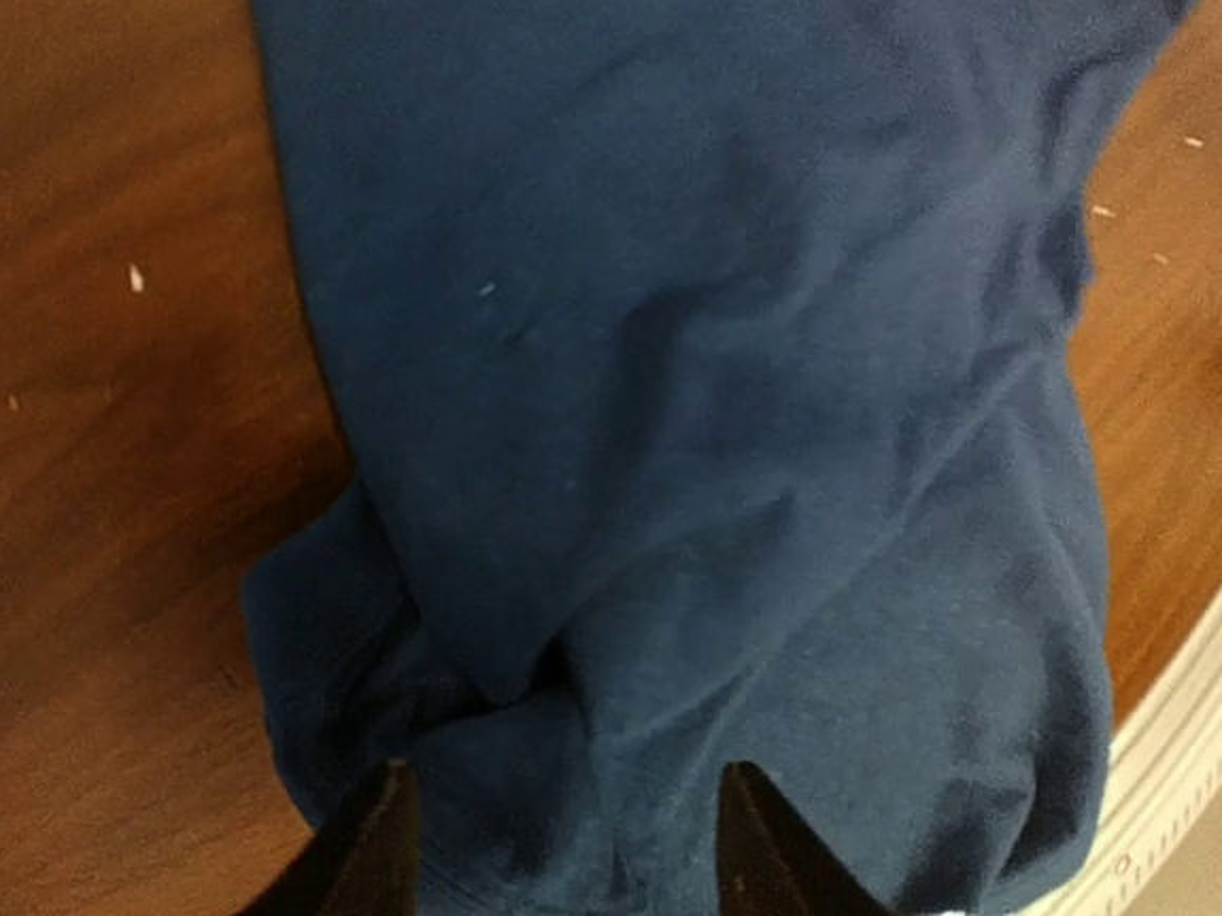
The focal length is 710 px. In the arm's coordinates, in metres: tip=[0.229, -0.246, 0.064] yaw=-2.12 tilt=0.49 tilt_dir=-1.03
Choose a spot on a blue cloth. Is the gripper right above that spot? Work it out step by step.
Blue cloth: at (685, 194)
Spot straight below the gripper: (512, 689)
Offset right in the picture ≈ 0.038 m
Offset up in the picture ≈ 0.104 m
Picture right, in the arm's axes = (cos(yaw), sin(yaw)) = (cos(-2.12), sin(-2.12)) = (-0.522, -0.853)
Picture up, in the arm's axes = (-sin(yaw), cos(yaw)) = (0.853, -0.522)
Move = offset right × picture right + offset up × picture up = 0.038 × (-0.522, -0.853) + 0.104 × (0.853, -0.522) = (0.069, -0.087) m
New position = tip + move = (0.229, -0.246) + (0.069, -0.087) = (0.298, -0.333) m
Length of the move = √(0.069² + (-0.087)²) = 0.111 m
Lined up (within 0.02 m)? 0.111 ≥ 0.02, so no
